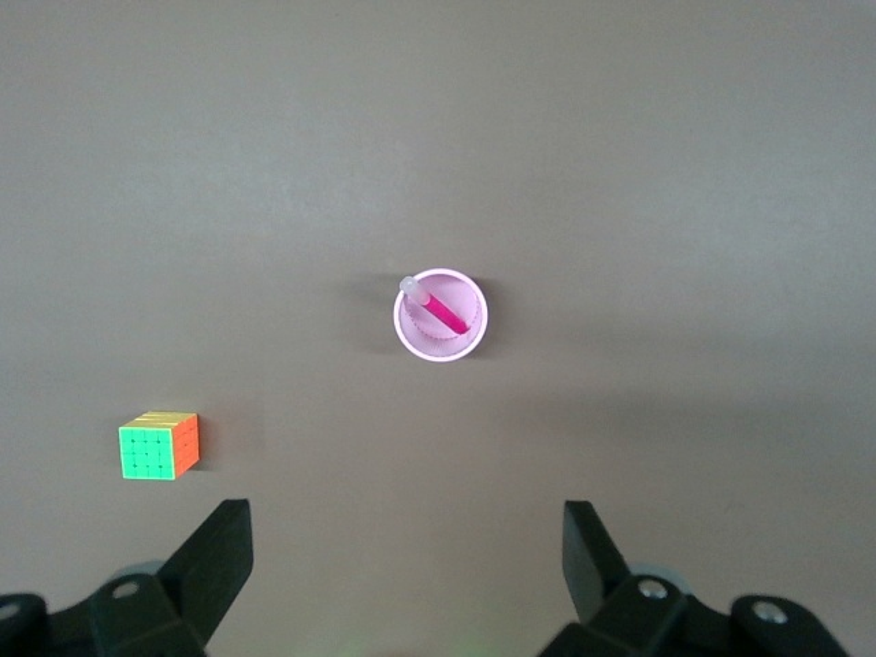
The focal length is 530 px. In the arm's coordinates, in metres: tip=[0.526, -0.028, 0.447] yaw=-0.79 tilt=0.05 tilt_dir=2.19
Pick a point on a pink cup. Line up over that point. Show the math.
Pink cup: at (427, 338)
Going straight down, the gripper lands at: (453, 356)
Error right in the image ≈ -0.027 m
Error up in the image ≈ 0.024 m
Image right, in the arm's axes = (cos(yaw), sin(yaw)) = (cos(-0.79), sin(-0.79)) = (0.704, -0.710)
Image up, in the arm's axes = (-sin(yaw), cos(yaw)) = (0.710, 0.704)
Move = error right × image right + error up × image up = -0.027 × (0.704, -0.710) + 0.024 × (0.710, 0.704) = (-0.002, 0.036) m
Target = tip + move = (0.526, -0.028) + (-0.002, 0.036) = (0.524, 0.008) m
Distance to move = √((-0.002)² + 0.036²) = 0.036 m
Lined up before the move (within 0.02 m)? 0.036 ≥ 0.02, so no
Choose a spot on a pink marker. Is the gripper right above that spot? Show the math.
Pink marker: at (412, 288)
Going straight down, the gripper lands at: (453, 356)
Error right in the image ≈ -0.033 m
Error up in the image ≈ 0.079 m
Image right, in the arm's axes = (cos(yaw), sin(yaw)) = (cos(-0.79), sin(-0.79)) = (0.704, -0.710)
Image up, in the arm's axes = (-sin(yaw), cos(yaw)) = (0.710, 0.704)
Move = error right × image right + error up × image up = -0.033 × (0.704, -0.710) + 0.079 × (0.710, 0.704) = (0.033, 0.079) m
Target = tip + move = (0.526, -0.028) + (0.033, 0.079) = (0.559, 0.051) m
Distance to move = √(0.033² + 0.079²) = 0.086 m
Lined up (within 0.02 m)? 0.086 ≥ 0.02, so no
